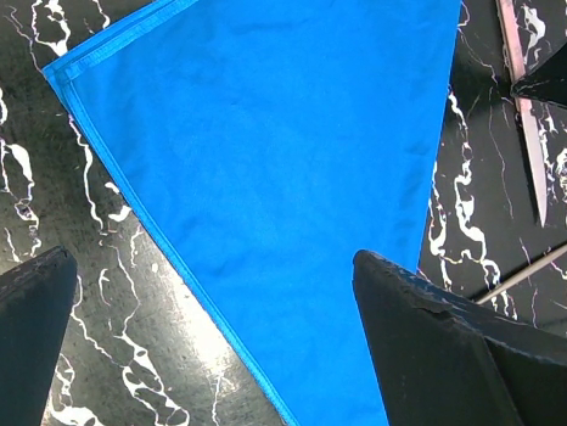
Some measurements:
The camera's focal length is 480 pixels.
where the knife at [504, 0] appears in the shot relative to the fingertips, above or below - Above
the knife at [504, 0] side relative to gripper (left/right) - Right
